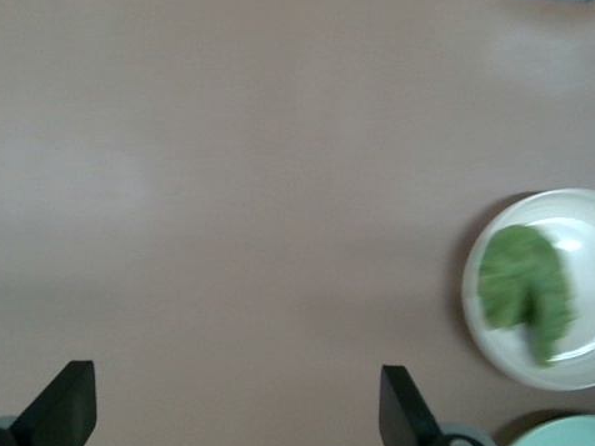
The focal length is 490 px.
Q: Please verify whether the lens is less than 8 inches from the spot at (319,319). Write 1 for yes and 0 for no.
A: 0
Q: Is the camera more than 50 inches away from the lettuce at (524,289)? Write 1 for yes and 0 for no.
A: 0
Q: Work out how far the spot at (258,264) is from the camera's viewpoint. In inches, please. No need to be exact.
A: 20 inches.
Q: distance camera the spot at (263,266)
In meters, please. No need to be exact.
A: 0.50 meters.
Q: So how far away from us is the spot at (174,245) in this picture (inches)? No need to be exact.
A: 20 inches.
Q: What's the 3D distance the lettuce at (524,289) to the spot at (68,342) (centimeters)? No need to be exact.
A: 47 centimeters.
